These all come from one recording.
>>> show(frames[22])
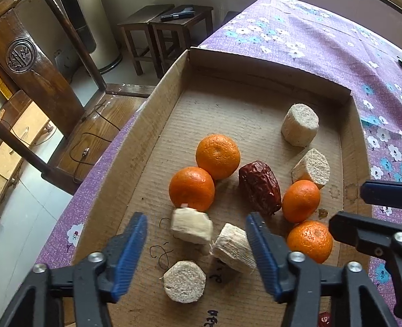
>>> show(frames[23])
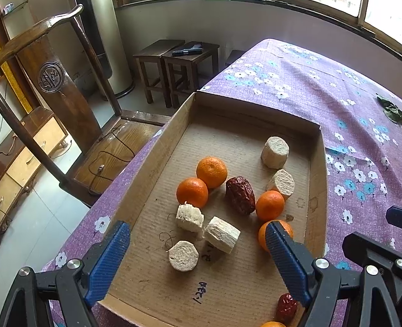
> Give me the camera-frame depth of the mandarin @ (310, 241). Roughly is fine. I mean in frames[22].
5 inches
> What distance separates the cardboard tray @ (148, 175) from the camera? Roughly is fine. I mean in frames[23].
9 inches
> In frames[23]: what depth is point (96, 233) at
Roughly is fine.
8 inches
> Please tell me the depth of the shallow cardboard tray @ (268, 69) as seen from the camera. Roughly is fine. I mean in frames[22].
8 inches
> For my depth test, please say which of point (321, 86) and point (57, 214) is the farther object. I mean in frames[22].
Point (57, 214)
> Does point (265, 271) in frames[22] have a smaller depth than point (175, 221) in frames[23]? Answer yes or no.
Yes
